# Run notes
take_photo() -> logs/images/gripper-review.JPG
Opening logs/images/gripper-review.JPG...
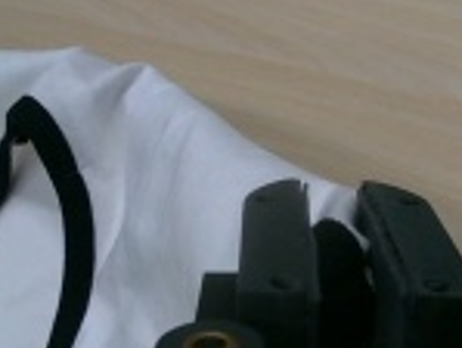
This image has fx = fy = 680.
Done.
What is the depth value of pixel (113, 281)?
0.217m
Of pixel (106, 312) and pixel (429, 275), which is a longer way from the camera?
pixel (106, 312)
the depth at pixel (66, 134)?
0.232m
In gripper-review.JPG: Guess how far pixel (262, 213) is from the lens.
0.095m
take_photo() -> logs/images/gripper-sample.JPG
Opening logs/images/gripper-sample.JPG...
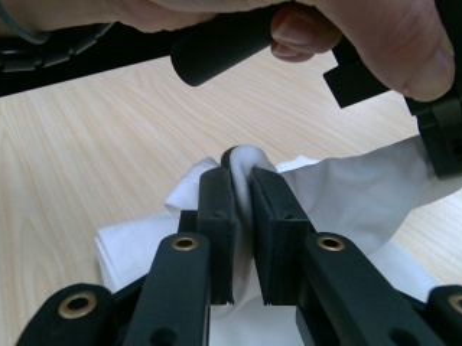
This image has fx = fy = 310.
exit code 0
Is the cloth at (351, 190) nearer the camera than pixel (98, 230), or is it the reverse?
the cloth at (351, 190)
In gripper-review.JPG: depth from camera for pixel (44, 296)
0.231m
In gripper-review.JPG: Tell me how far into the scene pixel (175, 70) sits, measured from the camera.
0.328m
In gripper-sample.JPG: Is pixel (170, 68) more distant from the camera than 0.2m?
yep
